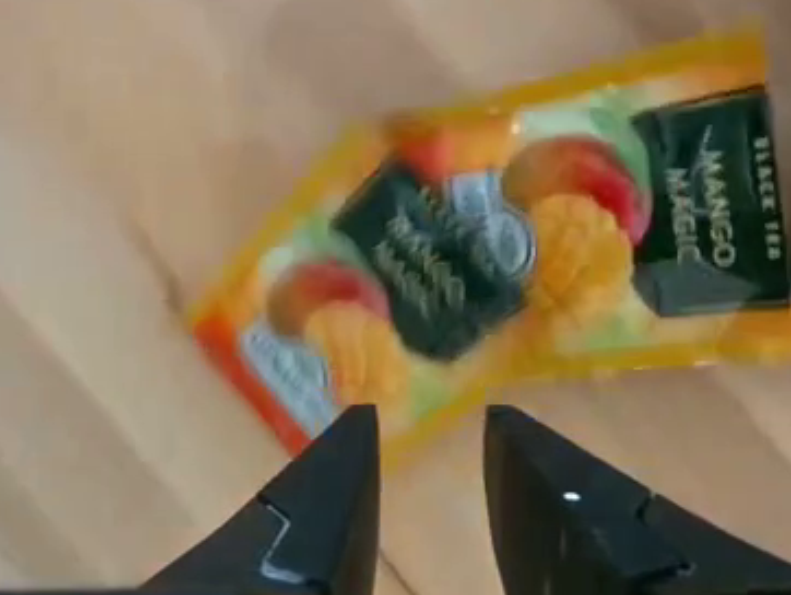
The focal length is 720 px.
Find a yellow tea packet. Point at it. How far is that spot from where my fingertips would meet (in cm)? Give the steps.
Where the fingertips would meet: pixel (446, 445), depth ≈ 10.9 cm
Yellow tea packet: pixel (542, 219), depth ≈ 15.1 cm
Ahead = object depth − fingertip depth = 15.1 − 10.9 = 4.2 cm
Right of the fingertips ≈ 2.5 cm
Down from the fingertips ≈ -4.1 cm
Straight-line distance = √(ahead² + right² + down²) = √(4.2² + 2.5² + (-4.1)²) = 6.4 cm
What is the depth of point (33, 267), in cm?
19.9
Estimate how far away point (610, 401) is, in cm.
15.9
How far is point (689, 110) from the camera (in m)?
0.139
